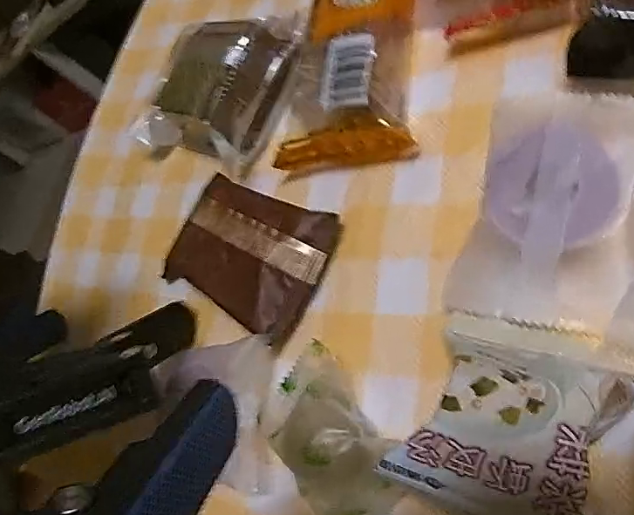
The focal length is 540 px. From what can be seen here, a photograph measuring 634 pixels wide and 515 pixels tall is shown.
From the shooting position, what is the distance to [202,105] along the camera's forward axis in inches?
8.94

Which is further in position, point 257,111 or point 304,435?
point 257,111

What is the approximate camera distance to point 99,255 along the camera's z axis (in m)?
0.284

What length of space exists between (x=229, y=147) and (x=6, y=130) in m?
1.389

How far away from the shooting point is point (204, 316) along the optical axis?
225mm

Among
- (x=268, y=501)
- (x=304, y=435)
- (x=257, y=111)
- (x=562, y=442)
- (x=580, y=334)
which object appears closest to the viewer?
(x=562, y=442)

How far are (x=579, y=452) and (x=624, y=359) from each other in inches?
1.29

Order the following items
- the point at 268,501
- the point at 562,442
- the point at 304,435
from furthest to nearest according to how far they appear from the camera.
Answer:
the point at 268,501
the point at 304,435
the point at 562,442

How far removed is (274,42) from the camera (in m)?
0.227

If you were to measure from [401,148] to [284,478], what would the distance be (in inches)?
4.94

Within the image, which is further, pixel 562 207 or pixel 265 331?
pixel 265 331

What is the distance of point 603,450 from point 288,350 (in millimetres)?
114

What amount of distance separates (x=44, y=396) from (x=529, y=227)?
6.45 inches

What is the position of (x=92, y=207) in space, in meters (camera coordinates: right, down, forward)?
(-0.137, -0.027, 0.302)

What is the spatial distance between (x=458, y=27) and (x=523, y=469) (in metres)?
0.156

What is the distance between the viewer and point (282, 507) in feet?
0.584

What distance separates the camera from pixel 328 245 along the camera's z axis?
19.5 centimetres

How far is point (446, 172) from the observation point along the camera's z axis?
0.179 metres

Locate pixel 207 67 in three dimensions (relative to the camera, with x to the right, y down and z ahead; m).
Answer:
(-0.053, -0.084, 0.232)

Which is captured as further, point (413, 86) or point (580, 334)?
point (413, 86)

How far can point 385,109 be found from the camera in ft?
0.610

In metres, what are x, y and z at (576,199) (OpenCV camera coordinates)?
(0.076, -0.017, 0.146)

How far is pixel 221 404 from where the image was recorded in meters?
0.107
